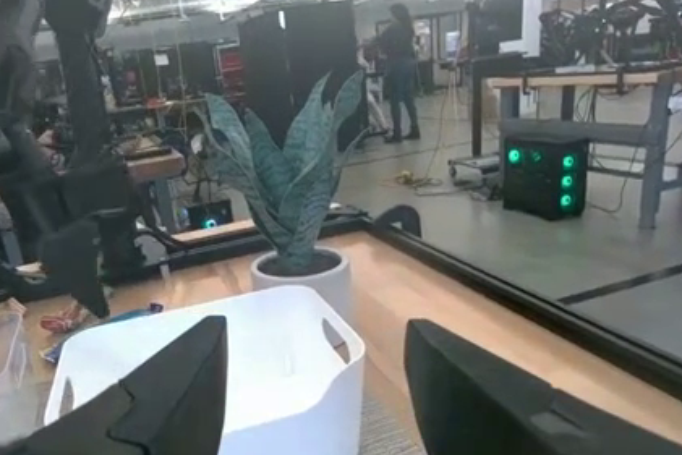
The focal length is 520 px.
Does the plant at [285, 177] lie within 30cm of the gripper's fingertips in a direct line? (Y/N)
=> N
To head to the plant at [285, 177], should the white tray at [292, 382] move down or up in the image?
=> up
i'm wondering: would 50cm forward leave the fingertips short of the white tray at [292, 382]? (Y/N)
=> N
